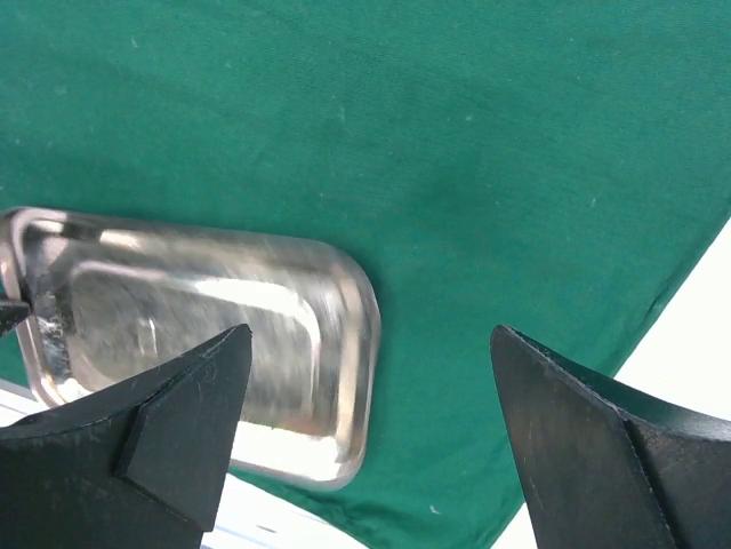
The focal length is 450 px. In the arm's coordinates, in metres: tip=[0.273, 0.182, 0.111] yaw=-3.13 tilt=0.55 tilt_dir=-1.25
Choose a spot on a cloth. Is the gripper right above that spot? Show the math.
Cloth: at (516, 162)
Where the gripper would land: (405, 251)
Gap right in the image ≈ 0.052 m
Gap up in the image ≈ 0.047 m
Image right, in the arm's axes = (cos(yaw), sin(yaw)) = (cos(-3.13), sin(-3.13)) = (-1.000, -0.012)
Image up, in the arm's axes = (-sin(yaw), cos(yaw)) = (0.012, -1.000)
Move = gap right * image right + gap up * image up = 0.052 * (-1.000, -0.012) + 0.047 * (0.012, -1.000) = (-0.051, -0.048) m
Target = tip + move = (0.273, 0.182) + (-0.051, -0.048) = (0.222, 0.134) m
Length of the move = sqrt((-0.051)^2 + (-0.048)^2) = 0.070 m
Lined up (within 0.02 m)? 0.070 >= 0.02, so no
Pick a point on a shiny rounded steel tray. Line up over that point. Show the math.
Shiny rounded steel tray: at (126, 294)
Where the gripper would land: (405, 251)
Gap right in the image ≈ -0.174 m
Gap up in the image ≈ -0.037 m
Image right, in the arm's axes = (cos(yaw), sin(yaw)) = (cos(-3.13), sin(-3.13)) = (-1.000, -0.012)
Image up, in the arm's axes = (-sin(yaw), cos(yaw)) = (0.012, -1.000)
Move = gap right * image right + gap up * image up = -0.174 * (-1.000, -0.012) + (-0.037) * (0.012, -1.000) = (0.174, 0.039) m
Target = tip + move = (0.273, 0.182) + (0.174, 0.039) = (0.447, 0.221) m
Length of the move = sqrt(0.174^2 + 0.039^2) = 0.178 m
Lined up already (within 0.02 m)? 0.178 >= 0.02, so no
